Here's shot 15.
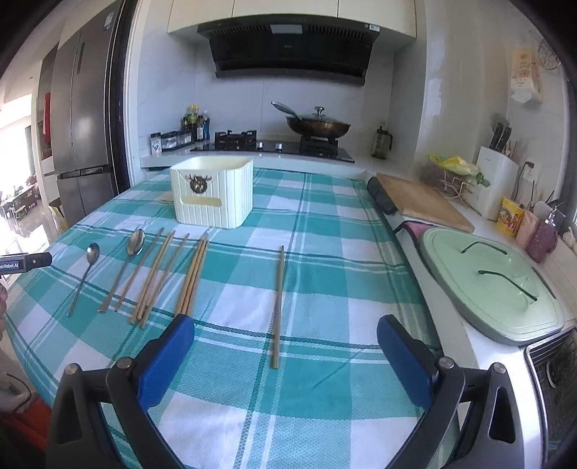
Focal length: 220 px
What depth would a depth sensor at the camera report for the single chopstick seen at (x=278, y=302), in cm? 29.2
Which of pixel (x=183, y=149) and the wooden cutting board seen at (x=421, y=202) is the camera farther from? pixel (x=183, y=149)
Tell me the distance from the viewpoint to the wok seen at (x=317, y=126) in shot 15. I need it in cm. 86.8
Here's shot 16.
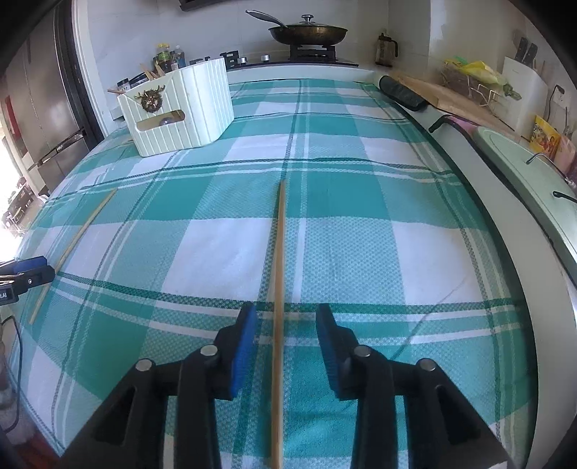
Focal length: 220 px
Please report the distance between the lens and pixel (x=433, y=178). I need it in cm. 20.8
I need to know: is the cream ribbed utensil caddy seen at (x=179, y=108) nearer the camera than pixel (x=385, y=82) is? yes
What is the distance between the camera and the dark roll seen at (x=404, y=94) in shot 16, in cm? 30.7
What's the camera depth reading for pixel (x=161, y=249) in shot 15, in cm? 36.7
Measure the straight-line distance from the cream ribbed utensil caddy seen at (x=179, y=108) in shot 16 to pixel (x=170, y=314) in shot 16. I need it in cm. 26.5
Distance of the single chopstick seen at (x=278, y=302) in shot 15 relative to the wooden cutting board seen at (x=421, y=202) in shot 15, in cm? 43.8
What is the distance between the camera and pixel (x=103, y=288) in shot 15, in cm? 27.0
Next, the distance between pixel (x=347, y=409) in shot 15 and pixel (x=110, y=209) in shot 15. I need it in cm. 71.7
